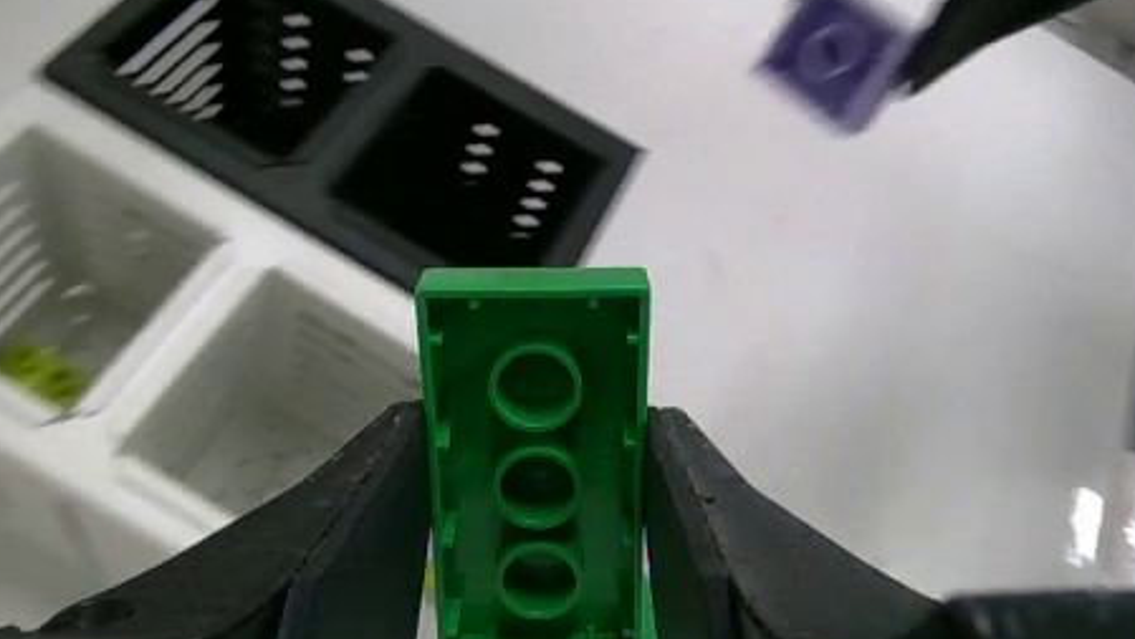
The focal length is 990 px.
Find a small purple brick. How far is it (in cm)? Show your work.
Position in the image: (837, 51)
Opposite edges: (793, 14), (890, 88)
Apparent span = sqrt((890 - 793)^2 + (88 - 14)^2) = 122 px
Actual span: about 3.4 cm
Depth = focal length * actual span / apparent span = 990 * 3.4 / 122 = 27.6 cm
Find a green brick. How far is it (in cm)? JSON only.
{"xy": [534, 354], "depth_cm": 13.9}
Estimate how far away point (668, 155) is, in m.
0.559
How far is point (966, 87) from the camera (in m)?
0.662
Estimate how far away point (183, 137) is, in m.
0.330
